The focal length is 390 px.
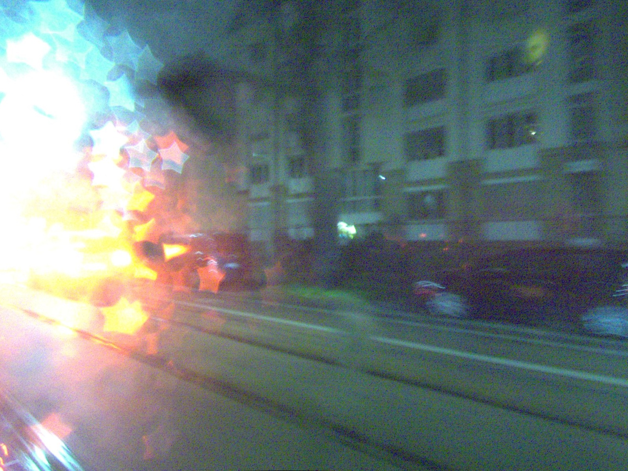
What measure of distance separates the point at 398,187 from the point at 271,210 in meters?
9.18

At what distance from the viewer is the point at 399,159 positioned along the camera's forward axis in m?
20.4

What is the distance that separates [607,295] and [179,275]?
40.1 ft

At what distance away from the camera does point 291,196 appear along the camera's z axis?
2514 cm

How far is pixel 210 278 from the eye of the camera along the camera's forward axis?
42.6 ft

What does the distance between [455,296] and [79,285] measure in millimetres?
10015

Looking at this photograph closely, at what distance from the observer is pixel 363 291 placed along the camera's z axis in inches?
394

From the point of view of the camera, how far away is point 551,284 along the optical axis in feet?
23.0

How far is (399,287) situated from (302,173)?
19.6 metres

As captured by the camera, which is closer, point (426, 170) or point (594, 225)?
point (594, 225)

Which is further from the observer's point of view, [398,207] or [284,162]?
[284,162]

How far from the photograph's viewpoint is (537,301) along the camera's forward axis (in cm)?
710

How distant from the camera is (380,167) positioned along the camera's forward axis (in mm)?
23163

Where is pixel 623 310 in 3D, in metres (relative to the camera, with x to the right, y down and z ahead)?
(4.81, 1.14, 6.43)

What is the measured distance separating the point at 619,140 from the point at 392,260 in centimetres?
937

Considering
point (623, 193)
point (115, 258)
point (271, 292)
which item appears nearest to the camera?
point (271, 292)

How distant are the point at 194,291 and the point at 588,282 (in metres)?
10.4

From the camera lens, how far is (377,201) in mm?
24615

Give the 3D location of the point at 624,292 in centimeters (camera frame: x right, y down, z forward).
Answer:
(484, 86, 646)

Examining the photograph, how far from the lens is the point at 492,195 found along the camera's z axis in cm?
1779

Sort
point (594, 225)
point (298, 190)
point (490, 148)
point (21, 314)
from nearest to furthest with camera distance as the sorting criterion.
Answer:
point (21, 314) → point (594, 225) → point (490, 148) → point (298, 190)

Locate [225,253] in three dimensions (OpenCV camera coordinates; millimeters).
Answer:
(-3058, 599, 13320)

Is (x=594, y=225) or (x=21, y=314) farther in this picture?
(x=594, y=225)
